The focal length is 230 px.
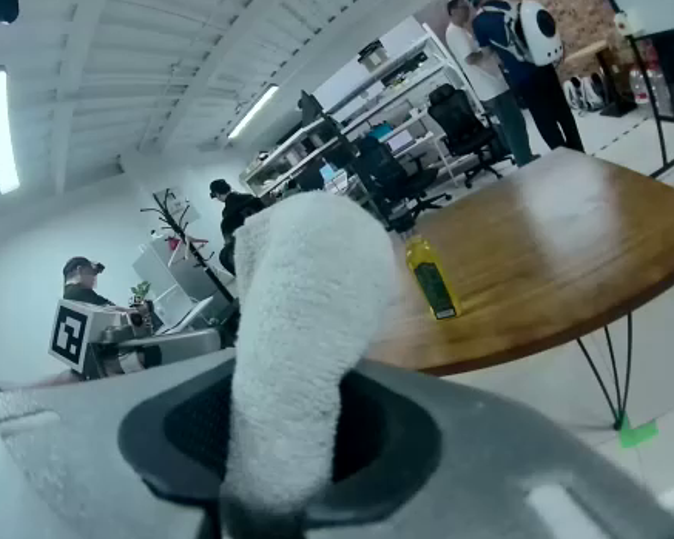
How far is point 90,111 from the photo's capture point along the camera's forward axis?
1108 millimetres

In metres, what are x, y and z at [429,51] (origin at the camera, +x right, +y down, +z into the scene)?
(1.537, -3.043, 2.524)

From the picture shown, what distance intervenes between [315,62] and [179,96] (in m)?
2.333

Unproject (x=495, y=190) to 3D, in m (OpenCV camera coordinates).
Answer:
(0.492, -0.219, 0.643)

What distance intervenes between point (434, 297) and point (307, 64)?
4269mm

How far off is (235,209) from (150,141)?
2.788m

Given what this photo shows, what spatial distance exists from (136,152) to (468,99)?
4392 mm

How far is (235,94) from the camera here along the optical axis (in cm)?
271.0

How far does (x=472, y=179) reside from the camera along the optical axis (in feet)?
8.586

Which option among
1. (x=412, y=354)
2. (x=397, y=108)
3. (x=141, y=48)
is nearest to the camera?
(x=412, y=354)

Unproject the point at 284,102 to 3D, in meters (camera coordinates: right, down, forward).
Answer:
(-0.857, -3.062, 3.545)

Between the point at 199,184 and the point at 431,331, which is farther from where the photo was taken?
the point at 199,184

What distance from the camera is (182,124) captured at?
2.284m

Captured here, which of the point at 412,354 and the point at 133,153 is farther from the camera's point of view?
the point at 133,153

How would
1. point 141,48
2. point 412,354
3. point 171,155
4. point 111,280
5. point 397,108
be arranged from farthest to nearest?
1. point 397,108
2. point 171,155
3. point 111,280
4. point 141,48
5. point 412,354

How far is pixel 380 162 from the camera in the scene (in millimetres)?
2673

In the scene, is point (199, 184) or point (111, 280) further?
point (199, 184)

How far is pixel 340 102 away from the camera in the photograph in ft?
10.003

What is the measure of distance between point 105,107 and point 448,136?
12.597ft

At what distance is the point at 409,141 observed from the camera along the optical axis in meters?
2.884

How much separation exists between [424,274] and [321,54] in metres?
4.260

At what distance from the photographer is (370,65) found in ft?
8.412

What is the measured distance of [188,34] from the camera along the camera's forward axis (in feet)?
3.931
